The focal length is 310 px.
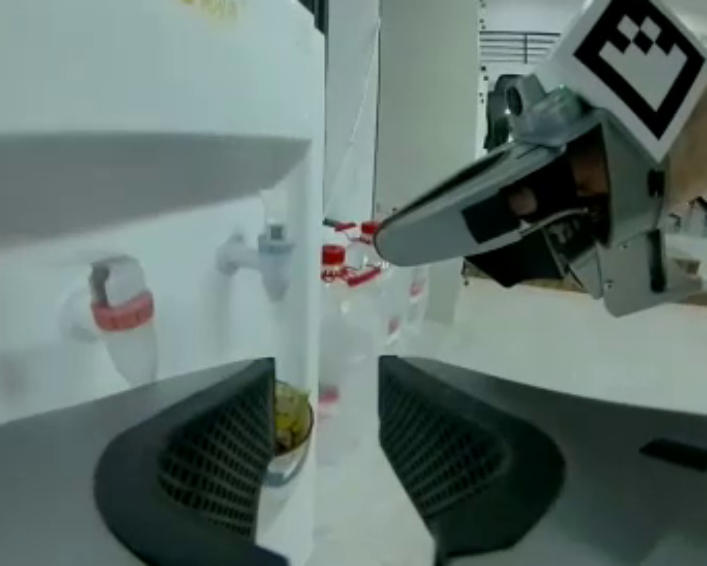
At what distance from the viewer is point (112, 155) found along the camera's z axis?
0.355 ft

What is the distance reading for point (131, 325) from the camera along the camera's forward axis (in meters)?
0.117

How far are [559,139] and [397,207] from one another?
1294 mm

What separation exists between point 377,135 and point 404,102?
19.1 centimetres

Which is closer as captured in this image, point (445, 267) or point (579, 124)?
point (579, 124)

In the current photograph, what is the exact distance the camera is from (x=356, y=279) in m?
0.723

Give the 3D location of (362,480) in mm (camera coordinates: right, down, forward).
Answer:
(28, 474, 721)

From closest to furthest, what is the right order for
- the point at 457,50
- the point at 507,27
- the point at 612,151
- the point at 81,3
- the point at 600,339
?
the point at 81,3, the point at 612,151, the point at 457,50, the point at 600,339, the point at 507,27

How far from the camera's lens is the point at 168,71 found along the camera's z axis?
0.107 metres

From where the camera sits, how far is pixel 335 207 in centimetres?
147.3

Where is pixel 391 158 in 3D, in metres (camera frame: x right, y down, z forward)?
(0.179, -0.550, 1.309)

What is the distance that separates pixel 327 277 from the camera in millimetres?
712

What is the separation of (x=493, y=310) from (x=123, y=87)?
172.5 cm

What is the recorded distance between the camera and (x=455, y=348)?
4.336 feet

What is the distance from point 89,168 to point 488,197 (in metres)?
0.186

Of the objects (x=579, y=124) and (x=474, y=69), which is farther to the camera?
(x=474, y=69)

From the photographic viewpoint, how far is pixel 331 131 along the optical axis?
1341 millimetres
